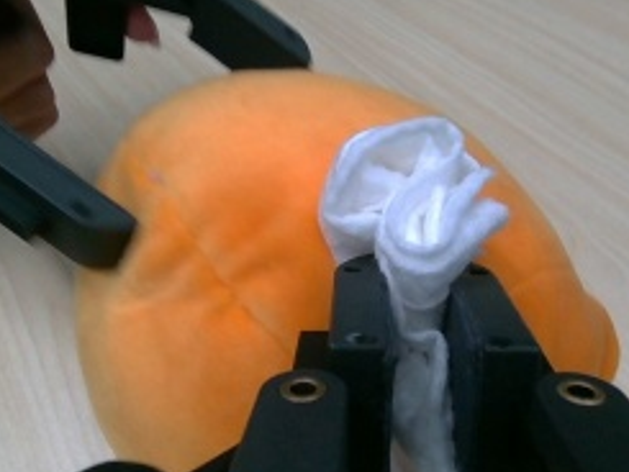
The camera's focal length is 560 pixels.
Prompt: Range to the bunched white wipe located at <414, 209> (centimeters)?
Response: 9.5 centimetres.

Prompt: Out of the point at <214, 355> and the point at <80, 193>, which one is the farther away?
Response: The point at <80, 193>.

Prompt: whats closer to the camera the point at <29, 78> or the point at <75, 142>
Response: The point at <29, 78>.

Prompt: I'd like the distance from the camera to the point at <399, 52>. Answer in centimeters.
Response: 32.2 centimetres.

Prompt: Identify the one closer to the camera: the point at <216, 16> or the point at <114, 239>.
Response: The point at <114, 239>.

